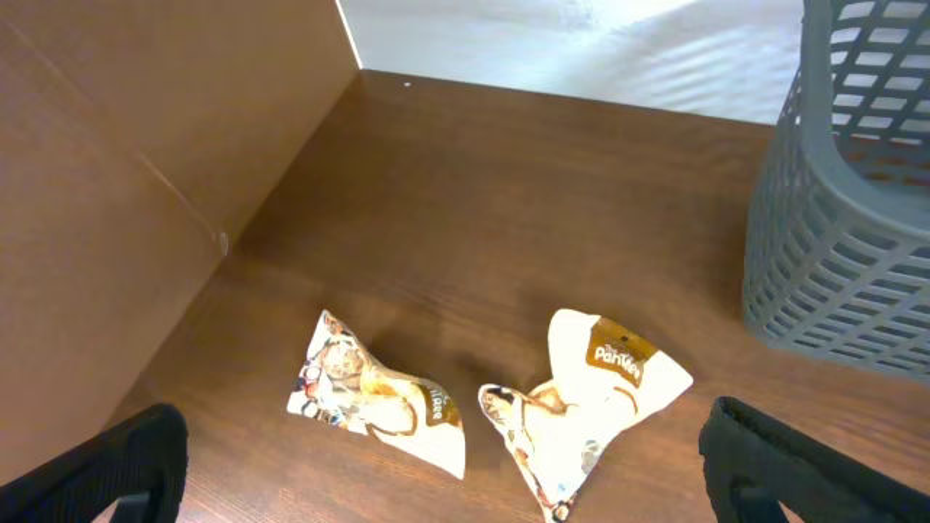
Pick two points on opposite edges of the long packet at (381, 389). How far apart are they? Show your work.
True size ≈ 18.1 cm
Edge pixels: (306, 360), (461, 421)
Size in pixels = √((461 - 306)² + (421 - 360)²) = 167 px
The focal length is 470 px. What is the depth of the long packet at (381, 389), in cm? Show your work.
Depth = focal length · true size / size in pixels = 470 · 18.1 / 167 = 50.9 cm
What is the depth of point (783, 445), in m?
0.07
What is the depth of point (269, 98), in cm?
68.6
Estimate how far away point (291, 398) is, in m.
0.54
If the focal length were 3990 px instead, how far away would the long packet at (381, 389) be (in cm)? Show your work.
Depth = focal length · true size / size in pixels = 3990 · 18.1 / 167 = 432.4 cm
